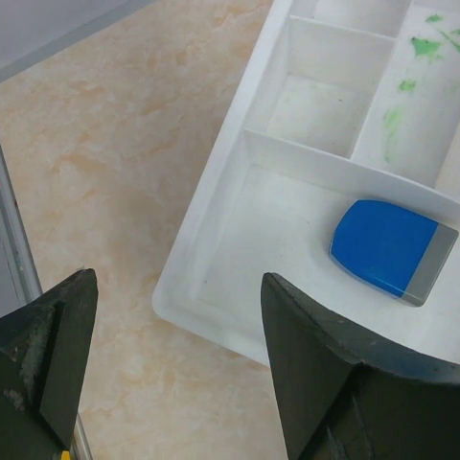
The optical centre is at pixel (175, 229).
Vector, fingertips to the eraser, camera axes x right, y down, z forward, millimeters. (110, -12, 59)
